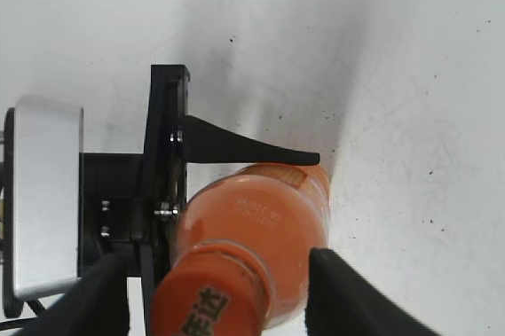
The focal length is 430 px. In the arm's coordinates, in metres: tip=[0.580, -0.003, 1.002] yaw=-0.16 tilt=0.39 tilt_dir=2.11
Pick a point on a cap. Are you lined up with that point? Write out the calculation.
Cap: at (210, 321)
Spot straight below the gripper: (218, 285)
Gap right in the image ≈ 0.002 m
Gap up in the image ≈ -0.003 m
Image right, in the arm's axes = (cos(yaw), sin(yaw)) = (cos(-0.16), sin(-0.16)) = (0.987, -0.159)
Image up, in the arm's axes = (-sin(yaw), cos(yaw)) = (0.159, 0.987)
Move = gap right * image right + gap up * image up = 0.002 * (0.987, -0.159) + (-0.003) * (0.159, 0.987) = (0.001, -0.003) m
Goal = tip + move = (0.580, -0.003) + (0.001, -0.003) = (0.581, -0.006) m
Length of the move = sqrt(0.001^2 + (-0.003)^2) = 0.003 m
Lined up (within 0.02 m)? 0.003 < 0.02, so yes
